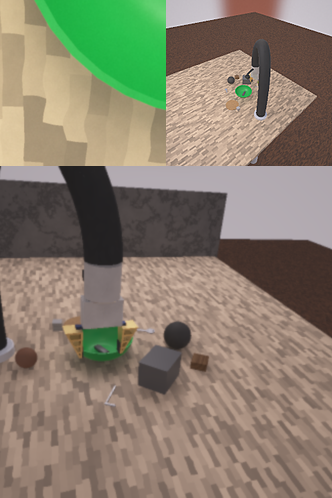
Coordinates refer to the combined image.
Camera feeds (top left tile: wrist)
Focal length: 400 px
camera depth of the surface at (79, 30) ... 6 inches
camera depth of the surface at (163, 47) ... 6 inches
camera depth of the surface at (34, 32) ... 7 inches
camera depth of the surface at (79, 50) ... 6 inches
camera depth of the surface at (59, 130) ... 8 inches
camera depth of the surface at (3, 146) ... 8 inches
